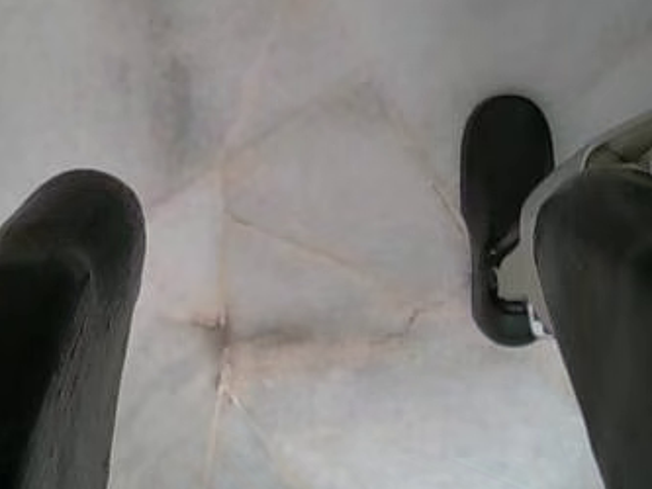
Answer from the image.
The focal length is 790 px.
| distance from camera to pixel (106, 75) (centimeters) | 62 |
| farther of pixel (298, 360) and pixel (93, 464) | pixel (298, 360) |
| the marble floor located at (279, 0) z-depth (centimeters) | 59 |
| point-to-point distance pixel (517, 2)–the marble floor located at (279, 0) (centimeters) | 18 |
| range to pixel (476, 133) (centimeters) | 60 |
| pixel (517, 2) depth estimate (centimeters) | 58 |
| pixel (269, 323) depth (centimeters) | 65 |
